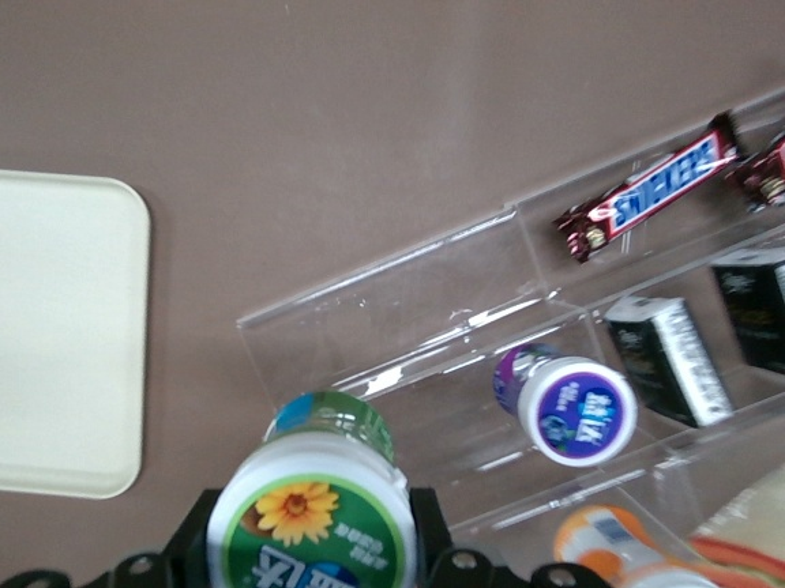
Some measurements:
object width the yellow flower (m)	0.019
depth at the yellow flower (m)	0.131
